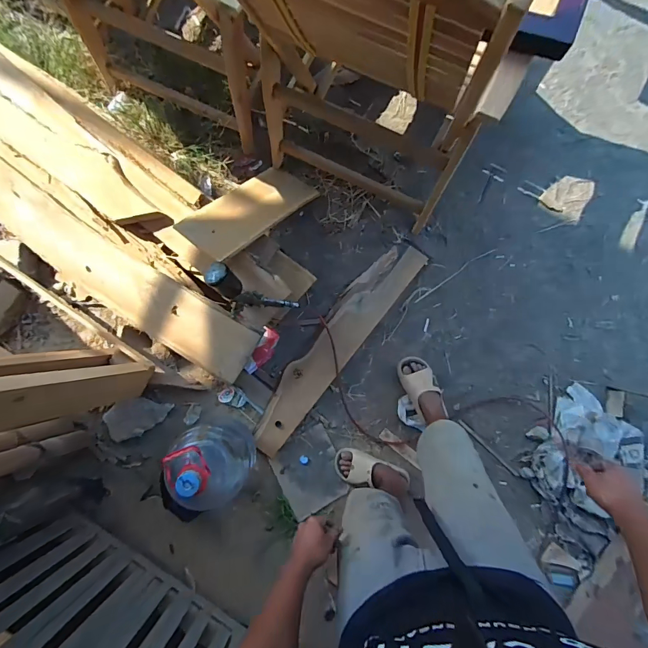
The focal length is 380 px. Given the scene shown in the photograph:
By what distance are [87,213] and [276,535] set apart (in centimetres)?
122.4

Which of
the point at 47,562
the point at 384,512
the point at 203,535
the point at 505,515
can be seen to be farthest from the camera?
the point at 203,535

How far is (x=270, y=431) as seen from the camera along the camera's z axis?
50.84 inches

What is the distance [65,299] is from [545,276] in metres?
1.69

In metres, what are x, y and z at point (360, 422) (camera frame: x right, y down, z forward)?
(0.129, 0.346, 1.337)

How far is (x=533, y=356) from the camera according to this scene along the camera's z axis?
4.370ft

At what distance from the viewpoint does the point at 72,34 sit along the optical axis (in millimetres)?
1338

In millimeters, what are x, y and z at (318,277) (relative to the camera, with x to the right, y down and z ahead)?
(-20, -166, 1367)

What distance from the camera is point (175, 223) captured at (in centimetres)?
122.4

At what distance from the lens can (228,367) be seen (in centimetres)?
125.6

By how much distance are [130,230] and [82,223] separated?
0.17m

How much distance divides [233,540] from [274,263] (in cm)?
91.7

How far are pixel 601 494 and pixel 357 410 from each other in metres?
0.80

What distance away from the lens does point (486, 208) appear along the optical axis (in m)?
1.37

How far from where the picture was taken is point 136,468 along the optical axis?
1268mm

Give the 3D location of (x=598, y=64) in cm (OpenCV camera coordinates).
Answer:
(98.5, -92.9, 136.6)

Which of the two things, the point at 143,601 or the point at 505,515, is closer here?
the point at 505,515

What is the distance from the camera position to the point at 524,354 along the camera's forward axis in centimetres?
133.9

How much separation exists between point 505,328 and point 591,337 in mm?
273

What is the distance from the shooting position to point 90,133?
1232 millimetres

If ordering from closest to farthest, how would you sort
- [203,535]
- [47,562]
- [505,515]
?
1. [505,515]
2. [47,562]
3. [203,535]

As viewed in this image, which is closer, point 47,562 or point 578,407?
point 47,562

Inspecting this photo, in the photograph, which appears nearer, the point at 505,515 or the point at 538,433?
the point at 505,515
